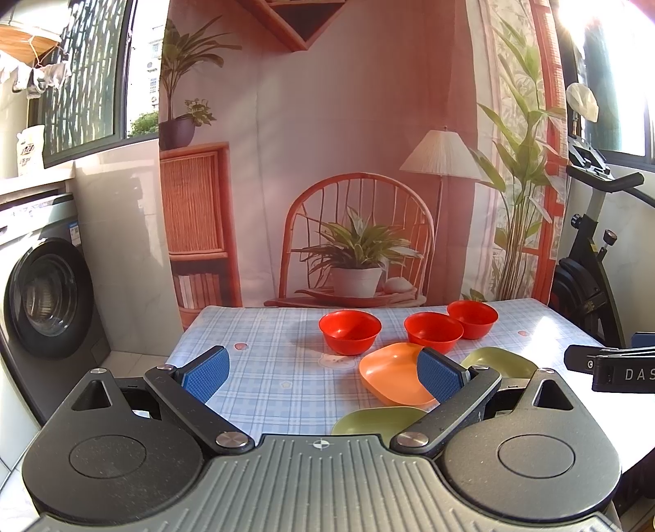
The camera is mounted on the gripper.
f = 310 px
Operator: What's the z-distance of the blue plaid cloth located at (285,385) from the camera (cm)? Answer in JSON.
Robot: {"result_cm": 48.9}
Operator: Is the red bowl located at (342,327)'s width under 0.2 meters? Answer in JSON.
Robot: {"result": true}
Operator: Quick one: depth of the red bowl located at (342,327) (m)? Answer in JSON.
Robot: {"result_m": 0.627}
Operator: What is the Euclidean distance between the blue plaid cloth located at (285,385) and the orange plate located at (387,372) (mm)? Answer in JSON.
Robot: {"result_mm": 179}
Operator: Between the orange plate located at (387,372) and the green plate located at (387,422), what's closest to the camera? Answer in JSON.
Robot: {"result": "green plate"}
